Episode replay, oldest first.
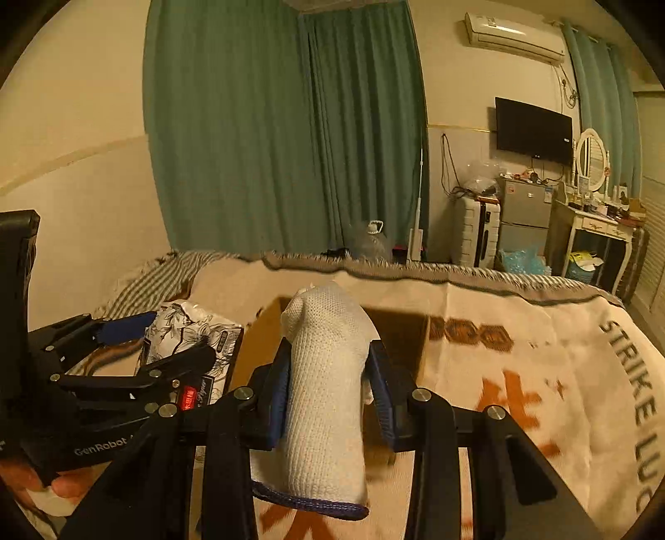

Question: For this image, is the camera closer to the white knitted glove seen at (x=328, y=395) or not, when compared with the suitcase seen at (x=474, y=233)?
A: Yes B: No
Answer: A

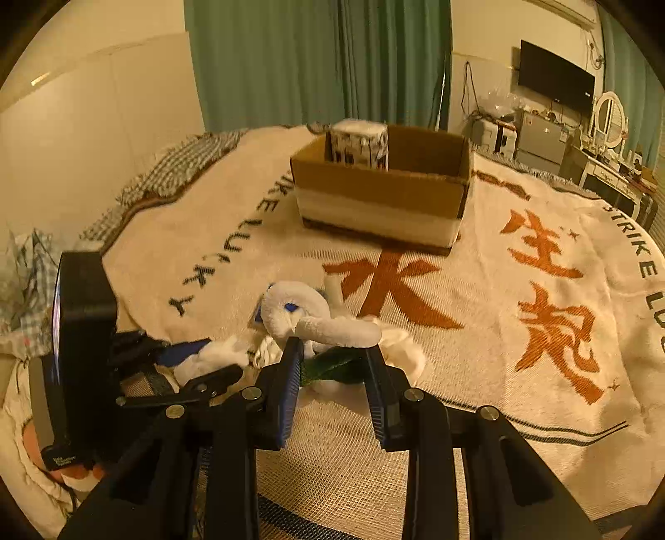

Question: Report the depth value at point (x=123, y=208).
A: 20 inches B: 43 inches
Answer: A

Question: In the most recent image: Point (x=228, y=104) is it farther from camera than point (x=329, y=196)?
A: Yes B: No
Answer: A

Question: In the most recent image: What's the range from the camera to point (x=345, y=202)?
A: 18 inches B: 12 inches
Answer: B

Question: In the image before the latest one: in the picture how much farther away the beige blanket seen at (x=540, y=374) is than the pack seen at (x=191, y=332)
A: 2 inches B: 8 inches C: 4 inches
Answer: C

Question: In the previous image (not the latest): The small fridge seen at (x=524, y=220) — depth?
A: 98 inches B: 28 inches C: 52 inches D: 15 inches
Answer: C

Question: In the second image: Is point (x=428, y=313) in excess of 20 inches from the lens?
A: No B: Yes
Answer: A

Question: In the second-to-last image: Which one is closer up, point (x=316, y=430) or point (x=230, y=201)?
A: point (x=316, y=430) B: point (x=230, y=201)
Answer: A

